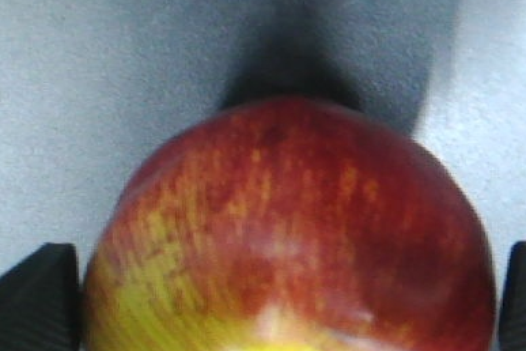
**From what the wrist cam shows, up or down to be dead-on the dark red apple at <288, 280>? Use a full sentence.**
In my own camera frame, to point at the dark red apple at <288, 280> I have to go up.

